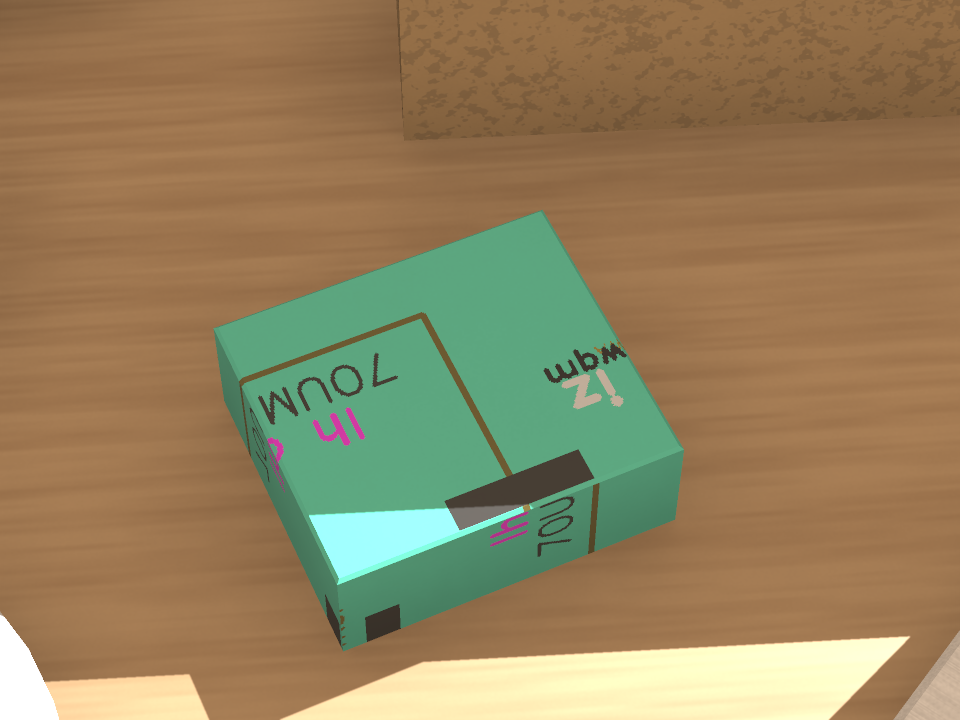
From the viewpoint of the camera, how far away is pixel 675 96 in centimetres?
59.4

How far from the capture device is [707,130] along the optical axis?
60.3 centimetres

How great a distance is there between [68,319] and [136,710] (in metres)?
0.101

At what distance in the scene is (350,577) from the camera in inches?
19.69

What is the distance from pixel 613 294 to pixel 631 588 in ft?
0.252

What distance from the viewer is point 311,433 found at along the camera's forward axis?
519 millimetres

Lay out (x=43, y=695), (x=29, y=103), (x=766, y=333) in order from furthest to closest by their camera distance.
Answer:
(x=29, y=103) > (x=766, y=333) > (x=43, y=695)

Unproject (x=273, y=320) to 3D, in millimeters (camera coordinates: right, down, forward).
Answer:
(-44, -8, 535)

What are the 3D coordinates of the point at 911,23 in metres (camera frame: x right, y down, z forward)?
(0.099, -0.077, 0.577)

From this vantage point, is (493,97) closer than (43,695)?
No

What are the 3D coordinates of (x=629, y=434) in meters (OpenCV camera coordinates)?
(0.031, 0.015, 0.519)

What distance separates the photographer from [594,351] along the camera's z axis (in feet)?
1.740

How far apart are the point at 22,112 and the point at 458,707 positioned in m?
0.191

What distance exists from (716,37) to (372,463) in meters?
0.137

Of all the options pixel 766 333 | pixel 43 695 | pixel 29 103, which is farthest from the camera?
pixel 29 103

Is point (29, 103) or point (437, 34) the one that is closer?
point (437, 34)

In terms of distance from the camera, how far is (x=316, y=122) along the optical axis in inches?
23.79

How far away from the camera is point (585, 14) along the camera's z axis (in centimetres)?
56.8

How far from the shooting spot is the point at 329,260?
0.581 m

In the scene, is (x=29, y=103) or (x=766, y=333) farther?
(x=29, y=103)

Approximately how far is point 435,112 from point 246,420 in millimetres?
99

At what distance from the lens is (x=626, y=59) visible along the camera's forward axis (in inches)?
22.90

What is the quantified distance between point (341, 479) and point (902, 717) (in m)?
0.122
